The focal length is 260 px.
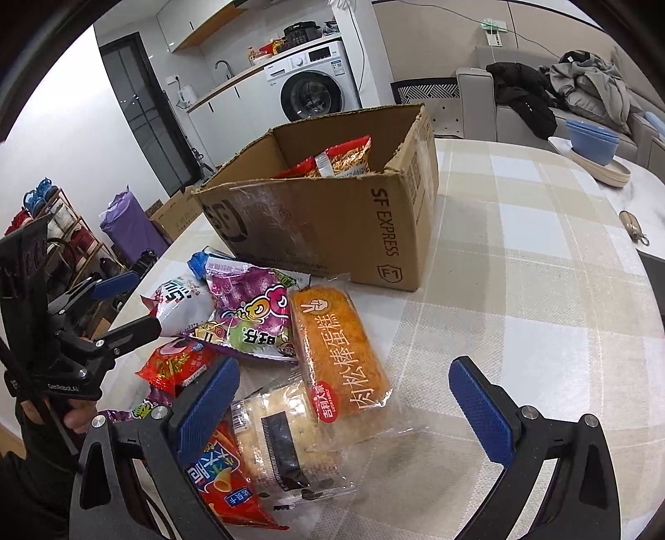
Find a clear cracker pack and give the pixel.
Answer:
(287, 440)

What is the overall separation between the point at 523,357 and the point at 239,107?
2.767m

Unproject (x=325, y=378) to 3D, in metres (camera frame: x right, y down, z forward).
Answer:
(-0.011, 0.052, 0.139)

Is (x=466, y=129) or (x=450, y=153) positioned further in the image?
(x=466, y=129)

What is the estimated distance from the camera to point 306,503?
11.9 centimetres

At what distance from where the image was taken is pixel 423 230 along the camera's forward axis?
0.195m

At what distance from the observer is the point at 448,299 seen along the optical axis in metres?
0.195

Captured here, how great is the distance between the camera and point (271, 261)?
255 millimetres

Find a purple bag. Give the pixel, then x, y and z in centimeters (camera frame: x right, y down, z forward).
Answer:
(258, 315), at (-6.7, 2.2, 19.1)

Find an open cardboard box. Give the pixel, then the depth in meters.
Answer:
[332, 224], 0.178 meters

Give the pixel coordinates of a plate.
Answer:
(612, 173)

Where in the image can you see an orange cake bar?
(336, 353)

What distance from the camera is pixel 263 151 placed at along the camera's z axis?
0.299 m

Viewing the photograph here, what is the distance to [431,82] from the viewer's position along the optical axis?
1.587 meters

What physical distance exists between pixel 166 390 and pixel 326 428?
0.141 meters

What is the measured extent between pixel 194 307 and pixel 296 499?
17.4 cm

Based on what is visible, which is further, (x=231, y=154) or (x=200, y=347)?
(x=231, y=154)

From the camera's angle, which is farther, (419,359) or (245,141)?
(245,141)

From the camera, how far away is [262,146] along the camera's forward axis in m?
0.294

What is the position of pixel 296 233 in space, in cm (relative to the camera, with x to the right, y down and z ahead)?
(-3.9, -4.4, 20.3)

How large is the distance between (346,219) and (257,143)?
0.725 ft

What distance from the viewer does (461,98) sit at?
3.470ft
